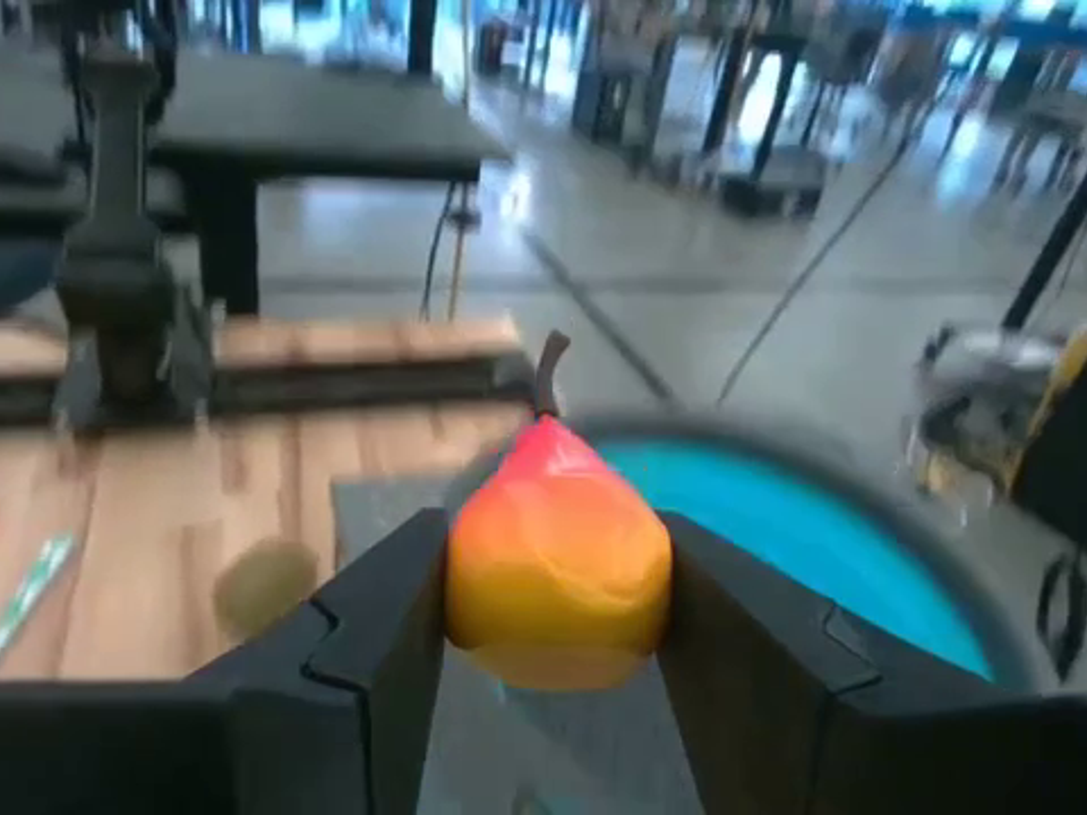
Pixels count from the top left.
Q: the small red-orange fruit how wide
A: Roughly 30 millimeters.
